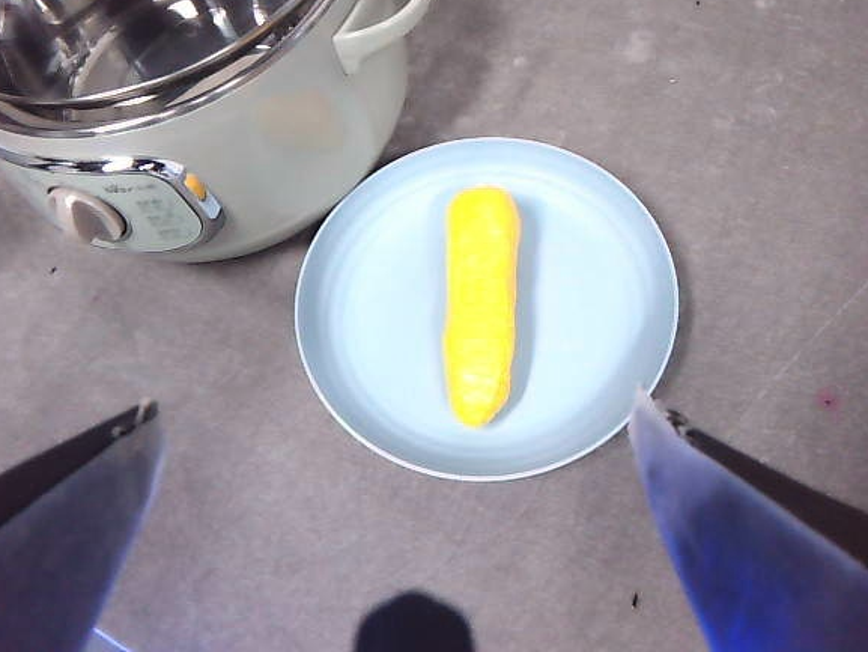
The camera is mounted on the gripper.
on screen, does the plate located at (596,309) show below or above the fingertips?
above
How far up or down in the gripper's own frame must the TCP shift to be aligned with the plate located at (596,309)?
down 6.9 centimeters
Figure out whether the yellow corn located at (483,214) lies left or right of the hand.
right
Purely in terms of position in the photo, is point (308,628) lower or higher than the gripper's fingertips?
lower
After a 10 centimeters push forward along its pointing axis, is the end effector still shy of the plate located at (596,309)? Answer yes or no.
yes
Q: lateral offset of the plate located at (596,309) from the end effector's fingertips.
right 10.4 centimeters
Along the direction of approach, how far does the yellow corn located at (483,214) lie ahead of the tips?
around 23.5 centimeters
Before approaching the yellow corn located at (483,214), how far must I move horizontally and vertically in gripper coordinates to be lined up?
right 4.3 centimeters / down 2.1 centimeters
